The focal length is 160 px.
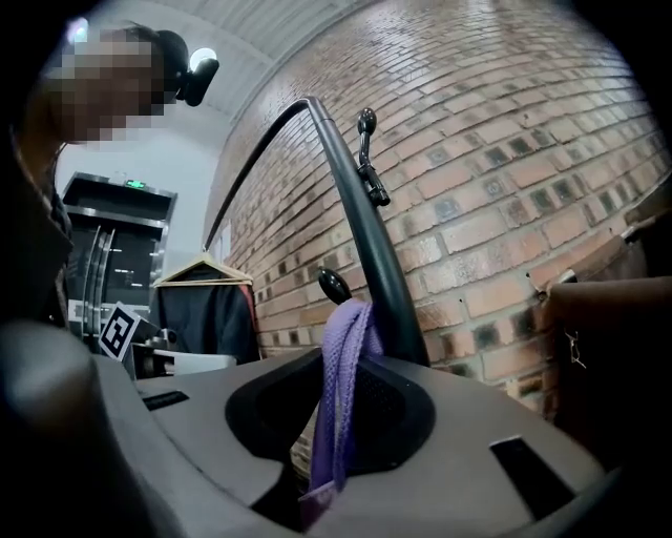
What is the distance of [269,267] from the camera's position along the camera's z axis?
620mm

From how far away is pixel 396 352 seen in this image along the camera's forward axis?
98 mm

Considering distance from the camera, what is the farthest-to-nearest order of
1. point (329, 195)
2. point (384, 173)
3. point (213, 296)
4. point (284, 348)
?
point (213, 296) → point (284, 348) → point (329, 195) → point (384, 173)

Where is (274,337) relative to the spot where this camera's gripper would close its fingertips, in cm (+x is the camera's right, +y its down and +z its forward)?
(-23.0, 21.4, 45.5)

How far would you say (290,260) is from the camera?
538 mm

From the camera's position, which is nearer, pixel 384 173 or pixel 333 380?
pixel 333 380

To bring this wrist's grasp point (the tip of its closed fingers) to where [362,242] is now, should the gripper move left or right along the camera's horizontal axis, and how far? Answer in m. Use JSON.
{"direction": "right", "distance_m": 0.025}

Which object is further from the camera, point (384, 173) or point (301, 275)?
point (301, 275)

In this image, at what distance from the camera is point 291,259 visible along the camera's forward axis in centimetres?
53.5

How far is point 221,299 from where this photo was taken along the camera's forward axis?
60.1 cm

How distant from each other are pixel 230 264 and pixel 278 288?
0.620 metres

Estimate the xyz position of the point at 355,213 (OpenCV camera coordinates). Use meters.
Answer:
(0.014, -0.040, 0.113)

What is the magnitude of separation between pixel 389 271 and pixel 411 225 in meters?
0.261

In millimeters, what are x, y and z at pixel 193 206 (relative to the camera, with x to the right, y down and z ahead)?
(-2292, -998, 1952)

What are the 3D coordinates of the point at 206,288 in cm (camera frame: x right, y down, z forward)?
(-57.3, 8.8, 58.5)

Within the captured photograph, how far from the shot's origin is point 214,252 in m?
1.260

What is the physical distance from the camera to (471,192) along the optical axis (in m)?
0.237

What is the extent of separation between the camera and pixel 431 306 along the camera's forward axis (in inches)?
10.76

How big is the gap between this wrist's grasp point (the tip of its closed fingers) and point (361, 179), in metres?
0.139

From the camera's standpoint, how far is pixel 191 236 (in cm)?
185.4

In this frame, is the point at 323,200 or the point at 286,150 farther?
the point at 286,150

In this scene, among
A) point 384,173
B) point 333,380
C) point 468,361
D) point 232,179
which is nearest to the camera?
point 333,380

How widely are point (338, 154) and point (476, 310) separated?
32.0 centimetres

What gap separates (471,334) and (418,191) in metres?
0.304

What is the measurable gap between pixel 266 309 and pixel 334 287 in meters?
0.576

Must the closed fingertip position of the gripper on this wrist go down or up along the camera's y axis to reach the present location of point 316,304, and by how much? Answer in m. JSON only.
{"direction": "down", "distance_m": 0.049}

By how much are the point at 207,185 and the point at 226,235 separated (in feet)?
7.268
